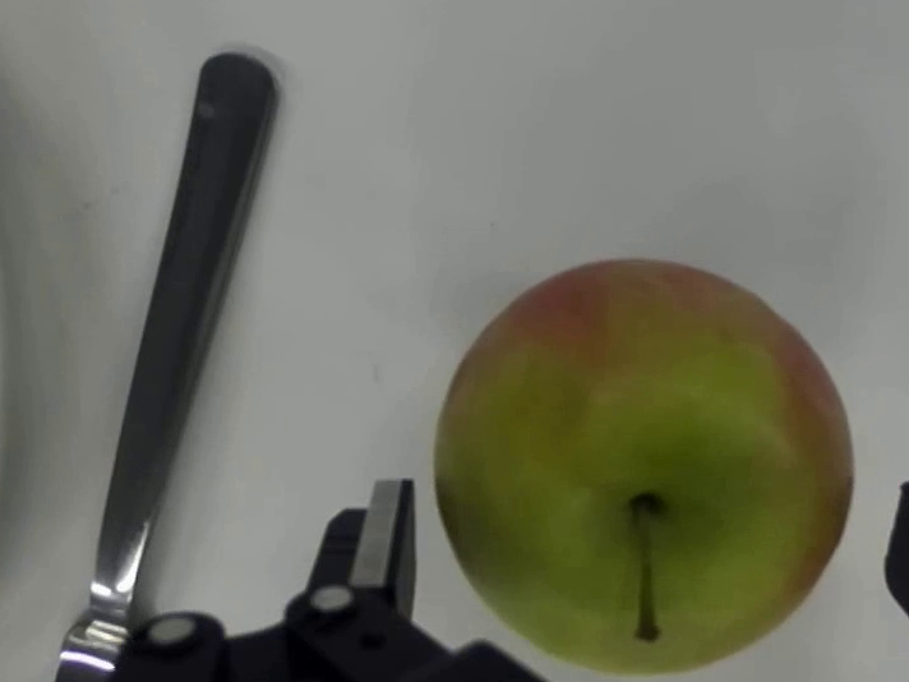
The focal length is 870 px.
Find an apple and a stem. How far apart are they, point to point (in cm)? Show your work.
Apple: pixel (645, 445), depth ≈ 12.4 cm
Stem: pixel (645, 505), depth ≈ 12.6 cm
Difference in the image plane ≈ 0.9 cm
Depth difference = 12.6 - 12.4 = 0.2 cm
Straight-line distance = √(difference in the image plane² + depth difference²) = √(0.9² + 0.2²) = 0.9 cm
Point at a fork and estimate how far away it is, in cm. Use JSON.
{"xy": [236, 96], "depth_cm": 17.0}
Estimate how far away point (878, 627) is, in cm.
19.3
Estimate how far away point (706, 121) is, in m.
0.167
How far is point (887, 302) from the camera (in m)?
0.173
